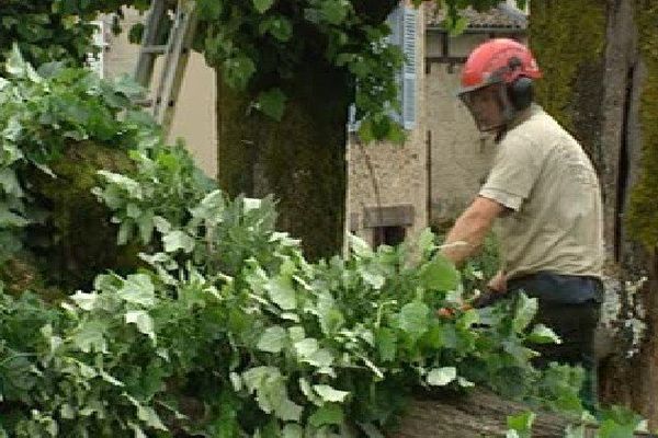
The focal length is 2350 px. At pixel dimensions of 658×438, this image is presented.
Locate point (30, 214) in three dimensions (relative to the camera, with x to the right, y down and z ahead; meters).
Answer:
(-0.75, -0.01, 5.92)

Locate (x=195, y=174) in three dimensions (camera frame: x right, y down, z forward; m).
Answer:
(-0.34, -0.11, 6.08)

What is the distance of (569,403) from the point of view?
5.43 metres

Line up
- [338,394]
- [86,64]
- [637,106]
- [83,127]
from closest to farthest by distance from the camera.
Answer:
[338,394] < [83,127] < [637,106] < [86,64]

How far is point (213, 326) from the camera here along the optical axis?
5043 mm

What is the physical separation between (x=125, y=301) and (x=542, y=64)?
4.89m

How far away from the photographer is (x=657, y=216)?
9216mm

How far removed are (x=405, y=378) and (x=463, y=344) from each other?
0.17 m

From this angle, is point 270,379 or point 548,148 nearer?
point 270,379

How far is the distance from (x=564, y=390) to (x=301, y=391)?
0.83 metres

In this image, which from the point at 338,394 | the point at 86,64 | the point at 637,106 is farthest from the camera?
the point at 86,64

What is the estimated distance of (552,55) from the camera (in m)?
9.66

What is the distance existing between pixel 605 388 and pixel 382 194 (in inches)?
638

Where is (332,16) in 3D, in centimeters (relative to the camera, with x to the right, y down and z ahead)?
(2, -84, 977)

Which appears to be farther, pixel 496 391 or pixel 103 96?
pixel 103 96

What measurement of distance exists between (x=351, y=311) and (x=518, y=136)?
2.59 m

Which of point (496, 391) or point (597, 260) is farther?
point (597, 260)

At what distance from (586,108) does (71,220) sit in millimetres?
3951

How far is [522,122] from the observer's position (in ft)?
25.3

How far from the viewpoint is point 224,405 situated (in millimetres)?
5011

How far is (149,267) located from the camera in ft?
18.8

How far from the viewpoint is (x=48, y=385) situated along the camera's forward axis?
4.98 metres

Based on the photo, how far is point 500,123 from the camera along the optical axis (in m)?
7.74
